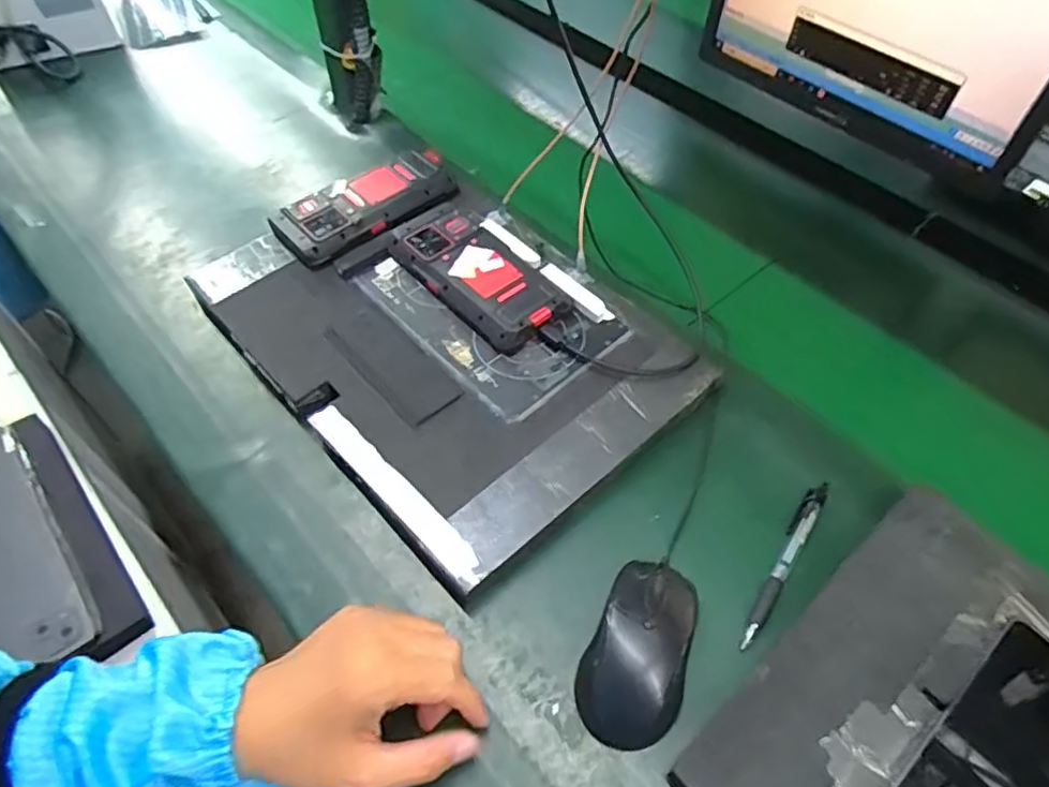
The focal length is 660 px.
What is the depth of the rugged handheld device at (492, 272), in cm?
56.0
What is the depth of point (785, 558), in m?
0.455
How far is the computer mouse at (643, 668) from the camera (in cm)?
41.6
